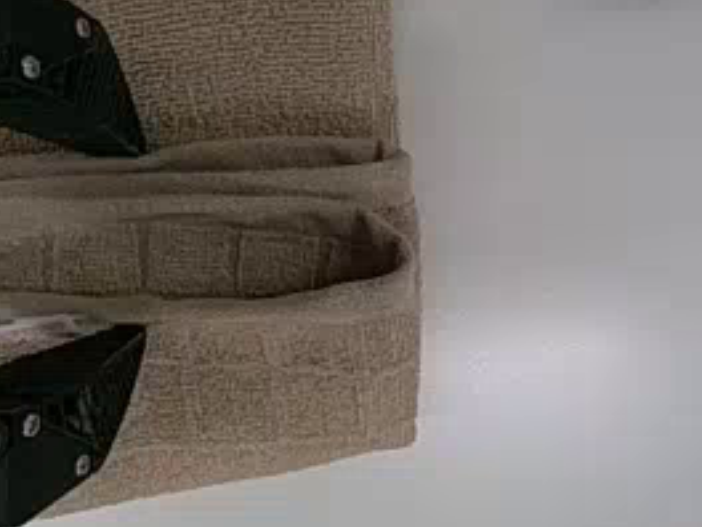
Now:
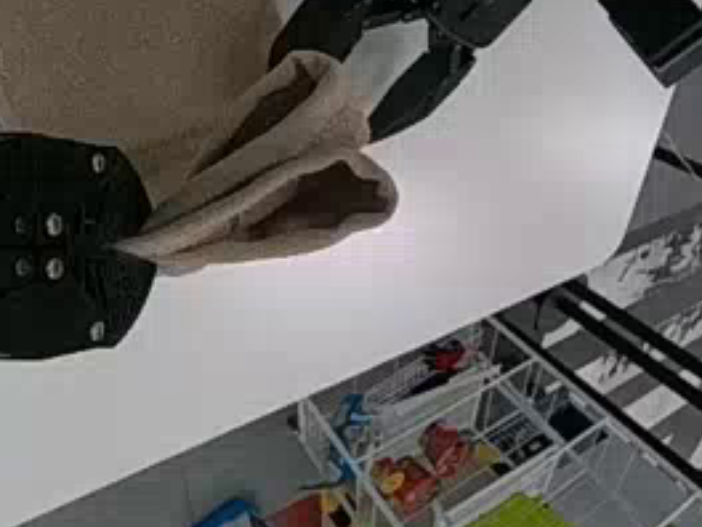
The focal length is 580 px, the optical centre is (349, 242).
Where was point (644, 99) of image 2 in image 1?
out of view
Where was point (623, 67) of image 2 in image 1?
out of view
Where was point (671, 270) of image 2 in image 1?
out of view
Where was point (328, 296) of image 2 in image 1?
[537, 515]
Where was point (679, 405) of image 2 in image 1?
out of view
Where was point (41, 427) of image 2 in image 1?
out of view
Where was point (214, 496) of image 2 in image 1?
out of view
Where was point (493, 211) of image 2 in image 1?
out of view
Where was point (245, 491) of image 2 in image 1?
out of view
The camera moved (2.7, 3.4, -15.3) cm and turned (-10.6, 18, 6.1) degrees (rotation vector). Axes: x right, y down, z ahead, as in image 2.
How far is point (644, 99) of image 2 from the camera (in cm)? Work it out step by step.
Same point in image 1: out of view, so can't triangulate
Estimated depth ~ 63.4 cm
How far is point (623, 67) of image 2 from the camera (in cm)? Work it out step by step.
Same point in image 1: out of view, so can't triangulate
Estimated depth ~ 58.5 cm
